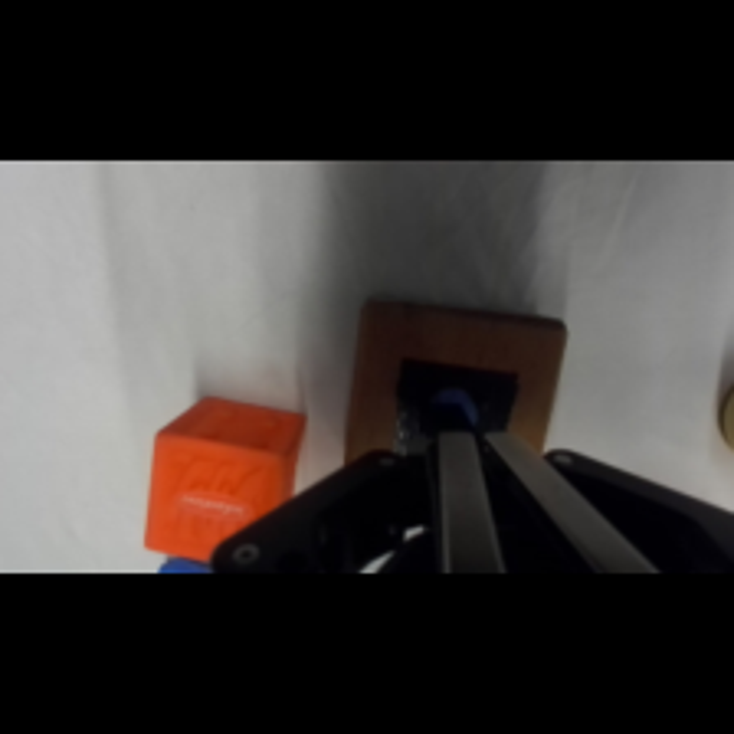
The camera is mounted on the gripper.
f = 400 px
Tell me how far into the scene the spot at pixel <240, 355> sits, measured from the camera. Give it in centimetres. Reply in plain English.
20.9 centimeters or so.

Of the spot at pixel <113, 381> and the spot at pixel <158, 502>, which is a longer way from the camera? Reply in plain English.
The spot at pixel <113, 381> is the farther one.

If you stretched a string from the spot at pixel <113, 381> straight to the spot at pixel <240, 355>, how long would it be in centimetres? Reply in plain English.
It comes to 7.1 centimeters.

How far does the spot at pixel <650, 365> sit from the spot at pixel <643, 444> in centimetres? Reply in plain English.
Somewhere around 4.5 centimeters.

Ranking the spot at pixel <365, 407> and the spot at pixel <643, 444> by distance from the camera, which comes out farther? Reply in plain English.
Farther: the spot at pixel <643, 444>

